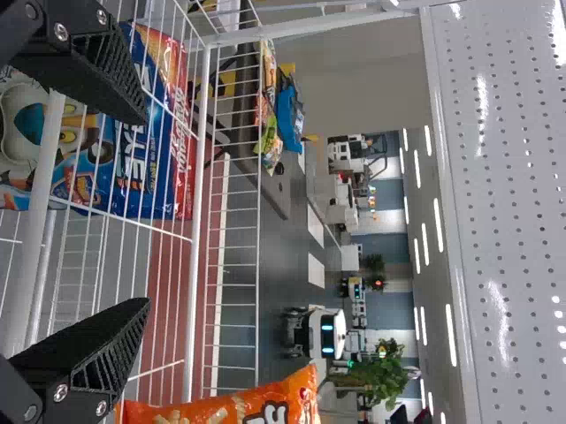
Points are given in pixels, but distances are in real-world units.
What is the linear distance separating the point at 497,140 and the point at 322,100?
1.855m

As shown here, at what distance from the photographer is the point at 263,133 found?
1.319 metres

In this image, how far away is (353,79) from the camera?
6.619 ft

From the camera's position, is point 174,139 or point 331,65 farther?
point 331,65

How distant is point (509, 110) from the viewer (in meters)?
0.439

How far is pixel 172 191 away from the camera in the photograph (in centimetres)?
50.4

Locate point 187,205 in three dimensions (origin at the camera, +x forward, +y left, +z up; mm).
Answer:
(532, 151, 7)

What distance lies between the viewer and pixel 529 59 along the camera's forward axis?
17.63 inches

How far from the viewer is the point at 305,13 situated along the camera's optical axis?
2011 mm

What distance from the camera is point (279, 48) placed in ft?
6.672

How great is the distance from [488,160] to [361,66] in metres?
1.670

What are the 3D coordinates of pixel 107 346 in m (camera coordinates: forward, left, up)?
(0.117, 0.061, -0.046)

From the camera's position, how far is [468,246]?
16.42 inches

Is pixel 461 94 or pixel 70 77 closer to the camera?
pixel 70 77

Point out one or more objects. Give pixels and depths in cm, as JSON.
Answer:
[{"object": "orange bag", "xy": [256, 408], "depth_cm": 37.7}]

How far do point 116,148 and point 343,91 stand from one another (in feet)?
6.104

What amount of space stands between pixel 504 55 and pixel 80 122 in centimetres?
56.2

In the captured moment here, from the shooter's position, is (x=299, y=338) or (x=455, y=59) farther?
(x=299, y=338)
